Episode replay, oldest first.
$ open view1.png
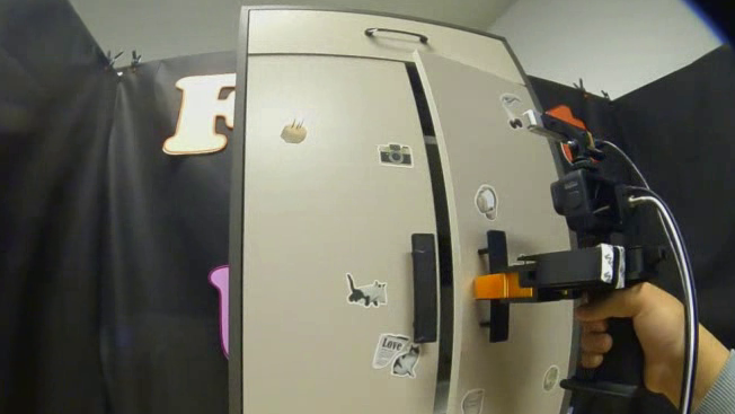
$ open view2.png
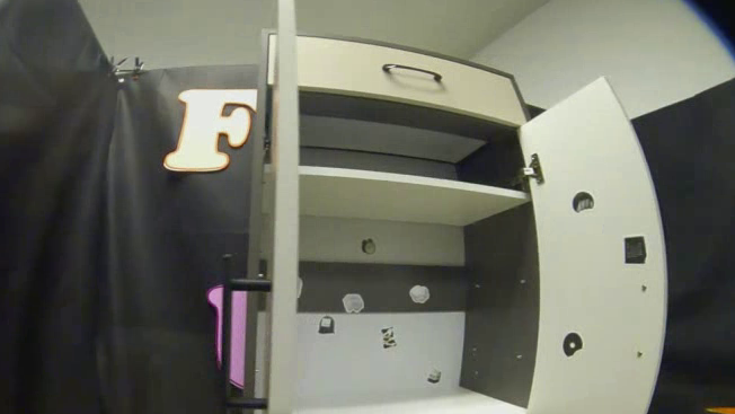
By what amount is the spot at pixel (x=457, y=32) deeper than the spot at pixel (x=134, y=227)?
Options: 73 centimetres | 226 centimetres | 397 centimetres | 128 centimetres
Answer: 128 centimetres
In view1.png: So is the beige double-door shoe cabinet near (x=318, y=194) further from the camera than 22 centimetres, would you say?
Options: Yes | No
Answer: Yes
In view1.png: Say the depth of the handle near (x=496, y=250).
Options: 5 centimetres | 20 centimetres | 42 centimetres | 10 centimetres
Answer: 42 centimetres
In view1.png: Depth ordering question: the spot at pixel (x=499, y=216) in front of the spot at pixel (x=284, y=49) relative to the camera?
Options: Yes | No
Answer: Yes
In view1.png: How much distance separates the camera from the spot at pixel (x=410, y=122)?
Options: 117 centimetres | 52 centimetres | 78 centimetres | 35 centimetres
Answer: 52 centimetres
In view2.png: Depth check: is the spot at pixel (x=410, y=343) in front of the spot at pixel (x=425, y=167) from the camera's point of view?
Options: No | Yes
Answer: Yes
